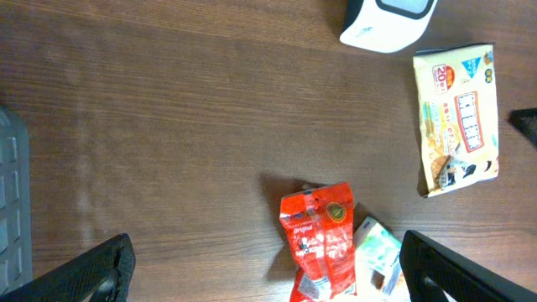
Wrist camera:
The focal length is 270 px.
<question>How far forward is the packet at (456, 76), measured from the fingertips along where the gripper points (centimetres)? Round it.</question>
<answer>Around 33 centimetres forward.</answer>
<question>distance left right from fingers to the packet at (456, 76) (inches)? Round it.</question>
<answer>Looks like 11 inches right.</answer>
